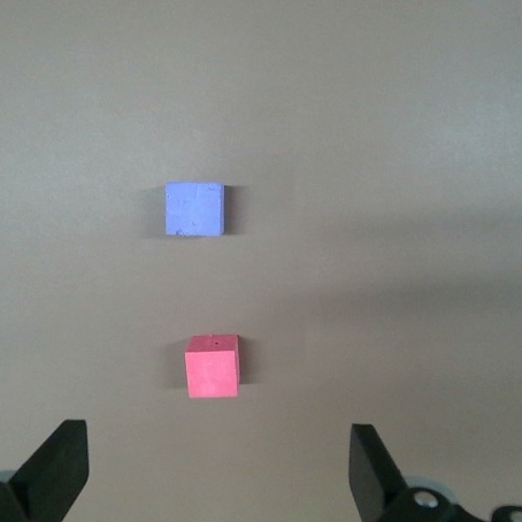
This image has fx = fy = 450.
- Could a parallel gripper set to 11 centimetres close around the pinkish-red cube seen at x=213, y=367?
- Yes
- What is the Euclidean distance between the pinkish-red cube seen at x=213, y=367 and the purple-blue cube seen at x=192, y=209?
- 18.7 centimetres
- What distance is the pinkish-red cube seen at x=213, y=367 from the camera at?
- 53.4 centimetres
